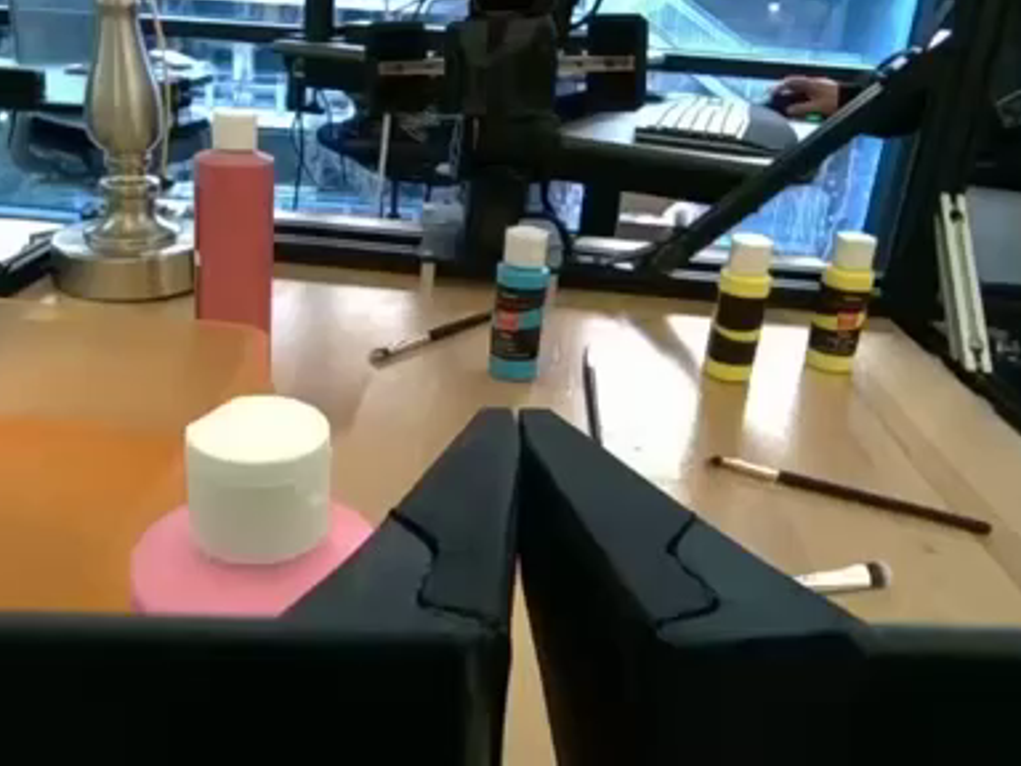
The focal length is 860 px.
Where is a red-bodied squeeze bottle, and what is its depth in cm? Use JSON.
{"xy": [229, 168], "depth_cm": 49.7}
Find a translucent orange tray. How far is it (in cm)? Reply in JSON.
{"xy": [41, 394], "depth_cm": 48.7}
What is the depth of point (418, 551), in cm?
6.8
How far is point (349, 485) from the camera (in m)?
0.441
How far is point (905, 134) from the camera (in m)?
0.734
